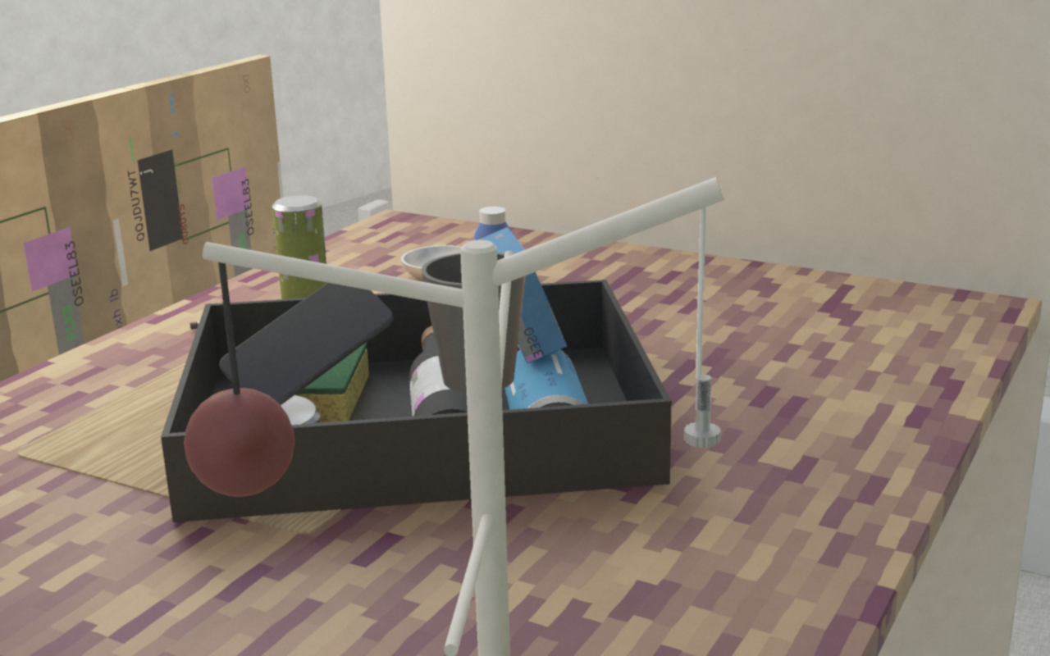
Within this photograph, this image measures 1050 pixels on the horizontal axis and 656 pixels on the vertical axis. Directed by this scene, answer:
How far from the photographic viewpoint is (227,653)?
0.85 meters

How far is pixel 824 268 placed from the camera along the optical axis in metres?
1.59

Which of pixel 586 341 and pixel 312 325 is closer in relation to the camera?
pixel 312 325

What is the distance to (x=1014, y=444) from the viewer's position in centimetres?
154.3

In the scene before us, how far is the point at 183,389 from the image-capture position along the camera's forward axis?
107.2 centimetres

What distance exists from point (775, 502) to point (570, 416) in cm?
17.8

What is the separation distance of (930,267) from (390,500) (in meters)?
0.79

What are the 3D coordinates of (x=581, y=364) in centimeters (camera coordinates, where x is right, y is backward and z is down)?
(5.6, -128.5, 3.6)

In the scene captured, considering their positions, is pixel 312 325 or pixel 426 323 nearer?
pixel 312 325

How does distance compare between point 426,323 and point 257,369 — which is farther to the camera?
point 426,323

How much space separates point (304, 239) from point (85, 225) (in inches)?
15.51

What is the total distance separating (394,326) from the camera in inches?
50.82

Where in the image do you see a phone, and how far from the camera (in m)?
[308,340], 1.138 m

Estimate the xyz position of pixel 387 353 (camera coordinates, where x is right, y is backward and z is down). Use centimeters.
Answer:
(-13.9, -130.1, 2.6)

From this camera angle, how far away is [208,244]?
26.00 inches

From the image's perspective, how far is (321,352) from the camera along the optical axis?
1.13 meters

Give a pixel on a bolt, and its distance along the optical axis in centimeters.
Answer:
(702, 425), 67.1 centimeters

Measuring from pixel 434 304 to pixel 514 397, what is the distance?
0.29 metres

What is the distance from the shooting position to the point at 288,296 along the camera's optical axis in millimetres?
1405
